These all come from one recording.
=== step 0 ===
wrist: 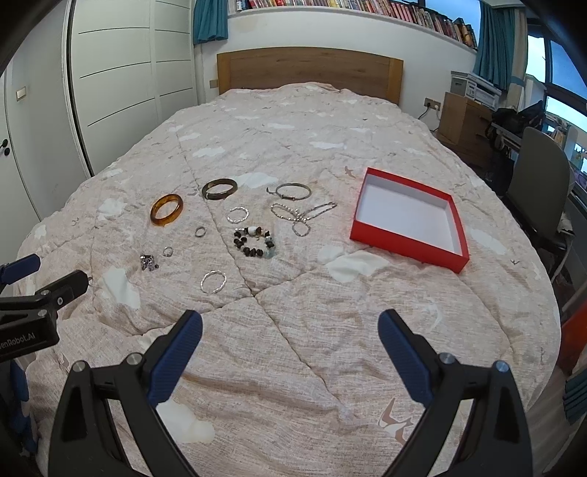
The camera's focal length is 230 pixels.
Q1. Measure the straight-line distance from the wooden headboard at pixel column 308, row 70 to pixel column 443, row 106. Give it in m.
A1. Roughly 1.242 m.

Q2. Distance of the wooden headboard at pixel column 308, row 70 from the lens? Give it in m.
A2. Roughly 1.409 m.

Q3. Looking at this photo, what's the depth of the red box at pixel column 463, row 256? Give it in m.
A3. I'd say 0.270 m.

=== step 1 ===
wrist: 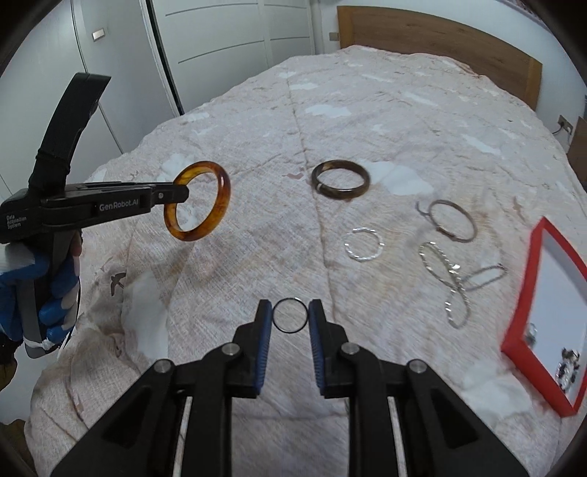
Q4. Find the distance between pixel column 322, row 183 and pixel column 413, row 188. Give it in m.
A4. They're about 0.119 m apart.

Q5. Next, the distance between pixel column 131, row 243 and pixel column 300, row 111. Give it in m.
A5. My estimate is 0.425 m.

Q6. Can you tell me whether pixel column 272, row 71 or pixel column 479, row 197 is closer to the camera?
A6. Pixel column 479, row 197, by the look of it.

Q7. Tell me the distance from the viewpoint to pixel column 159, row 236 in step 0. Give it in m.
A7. 0.353 m.

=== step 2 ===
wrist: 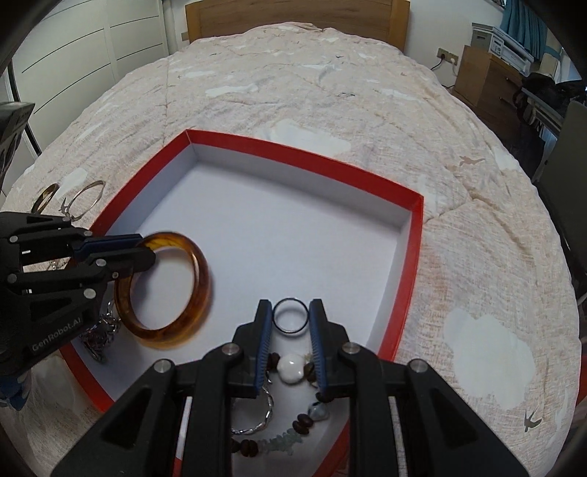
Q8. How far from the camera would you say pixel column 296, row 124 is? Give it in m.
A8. I'd say 0.241 m.

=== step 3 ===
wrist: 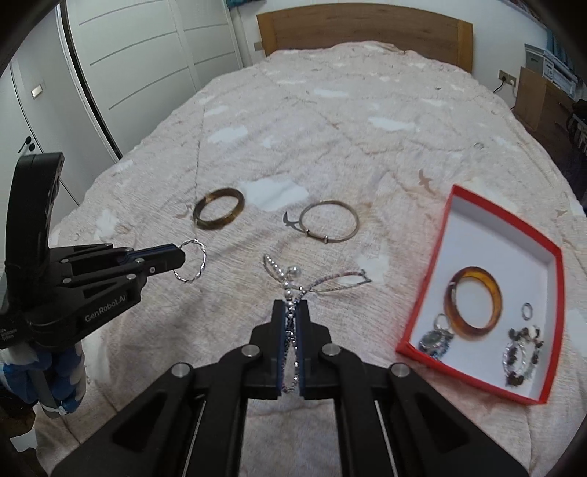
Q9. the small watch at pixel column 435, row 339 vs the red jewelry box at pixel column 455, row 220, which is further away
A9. That would be the red jewelry box.

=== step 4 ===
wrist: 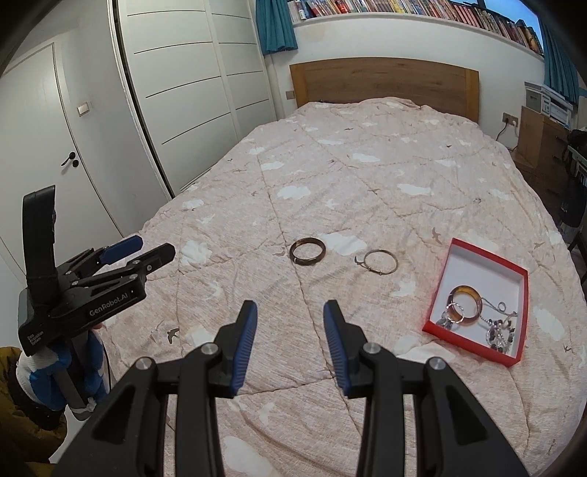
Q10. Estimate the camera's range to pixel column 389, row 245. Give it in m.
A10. Close to 0.443 m.

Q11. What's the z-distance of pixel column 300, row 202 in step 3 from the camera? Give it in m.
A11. Close to 0.282 m.

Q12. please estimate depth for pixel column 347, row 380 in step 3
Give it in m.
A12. The depth is 0.063 m.

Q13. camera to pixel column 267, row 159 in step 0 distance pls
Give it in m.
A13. Depth: 0.554 m.

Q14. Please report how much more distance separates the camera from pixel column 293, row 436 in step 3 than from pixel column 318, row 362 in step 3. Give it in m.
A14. Estimated 0.060 m.

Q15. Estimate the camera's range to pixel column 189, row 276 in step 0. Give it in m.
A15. 0.300 m.

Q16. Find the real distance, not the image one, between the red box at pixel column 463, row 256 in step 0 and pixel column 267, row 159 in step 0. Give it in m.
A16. Straight line: 0.494 m.

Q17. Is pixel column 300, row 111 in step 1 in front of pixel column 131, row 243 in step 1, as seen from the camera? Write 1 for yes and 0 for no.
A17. 0

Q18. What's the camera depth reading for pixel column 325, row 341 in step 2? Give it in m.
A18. 0.082 m or so.

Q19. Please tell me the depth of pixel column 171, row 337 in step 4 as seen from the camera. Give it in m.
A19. Maybe 0.380 m.

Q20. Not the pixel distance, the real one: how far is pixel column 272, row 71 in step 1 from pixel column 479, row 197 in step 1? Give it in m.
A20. Straight line: 0.994 m.

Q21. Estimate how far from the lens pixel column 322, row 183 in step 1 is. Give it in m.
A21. It's 0.274 m away.

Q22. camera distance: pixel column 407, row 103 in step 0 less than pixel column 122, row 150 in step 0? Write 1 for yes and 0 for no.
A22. 0

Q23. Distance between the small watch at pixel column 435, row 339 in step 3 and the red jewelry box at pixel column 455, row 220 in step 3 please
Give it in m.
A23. The distance is about 0.156 m.

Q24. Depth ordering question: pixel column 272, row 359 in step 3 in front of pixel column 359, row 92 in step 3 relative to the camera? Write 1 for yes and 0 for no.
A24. 1

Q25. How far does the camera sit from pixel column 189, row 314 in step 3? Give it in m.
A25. It's roughly 0.224 m from the lens.

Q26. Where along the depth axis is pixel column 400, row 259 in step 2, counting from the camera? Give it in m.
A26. That's 0.127 m.

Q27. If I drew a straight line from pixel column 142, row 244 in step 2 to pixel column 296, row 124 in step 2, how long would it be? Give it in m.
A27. Around 0.211 m.

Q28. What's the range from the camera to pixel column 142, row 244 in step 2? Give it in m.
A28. Roughly 0.136 m.

